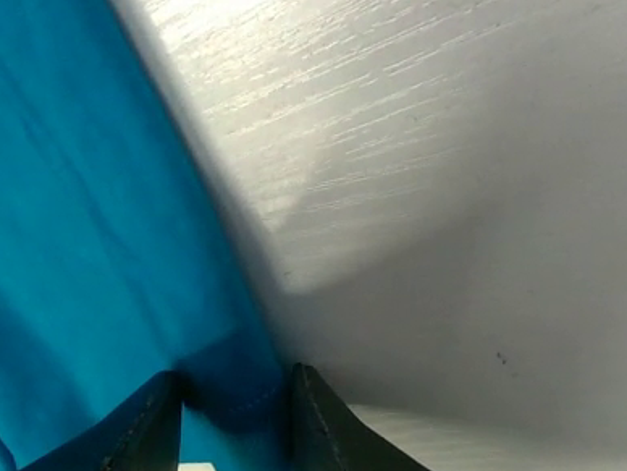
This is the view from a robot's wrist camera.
Question: I'm wondering how far point [41, 80] is from point [172, 329].
a: 6.0cm
b: 3.6cm
Answer: a

Question: please estimate depth for point [336, 212]
a: 12.6cm
b: 5.8cm
Answer: a

Question: What's the camera's distance to point [120, 182]?
a: 13.3cm
b: 25.3cm
Answer: a

Question: Estimate depth: point [41, 80].
a: 12.6cm
b: 6.5cm
Answer: a

Question: What is the Euclidean distance between point [514, 8] and point [120, 182]?
a: 12.4cm
b: 8.0cm
c: 19.1cm
Answer: b

Question: Is the separation between point [33, 54] and the camera under 6.4cm?
a: Yes
b: No
Answer: b

Question: which of point [172, 329] and point [622, 264] does the camera see from farther away
a: point [172, 329]
b: point [622, 264]
Answer: a

Question: From this vantage point, how far off is point [514, 8]?
a: 4.9cm
b: 9.8cm
c: 2.4cm
Answer: b

